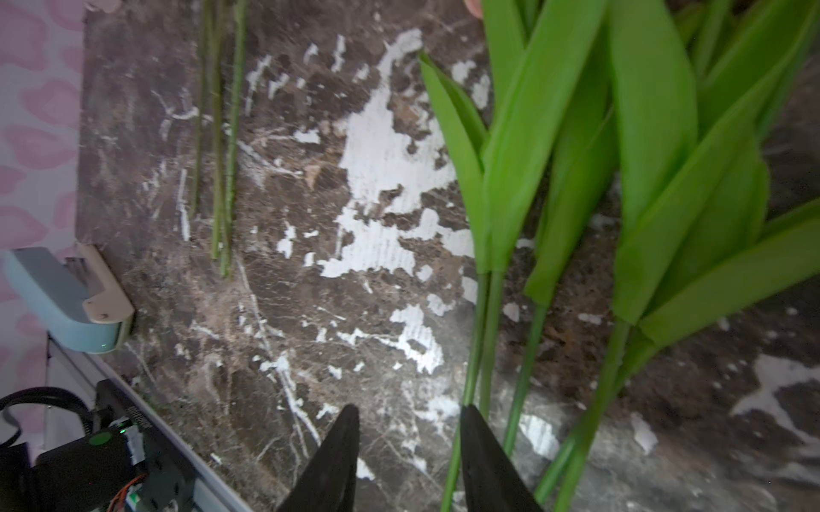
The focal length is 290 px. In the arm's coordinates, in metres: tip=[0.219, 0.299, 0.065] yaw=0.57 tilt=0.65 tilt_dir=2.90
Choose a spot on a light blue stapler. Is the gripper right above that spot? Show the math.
Light blue stapler: pixel (78, 301)
Going straight down, the gripper lands at: (461, 363)
Offset right in the picture ≈ -0.388 m
Offset up in the picture ≈ 0.004 m
Picture right, in the arm's axes = (cos(yaw), sin(yaw)) = (cos(0.57), sin(0.57)) = (0.842, 0.540)
Picture up, in the arm's axes = (-sin(yaw), cos(yaw)) = (-0.540, 0.842)
Move = offset right * picture right + offset up * picture up = -0.388 * (0.842, 0.540) + 0.004 * (-0.540, 0.842) = (-0.329, -0.206) m
Target = tip + move = (0.219, 0.299) + (-0.329, -0.206) = (-0.110, 0.093) m
Distance to move = sqrt((-0.329)^2 + (-0.206)^2) = 0.388 m
Lined up (within 0.02 m)? 0.388 >= 0.02, so no
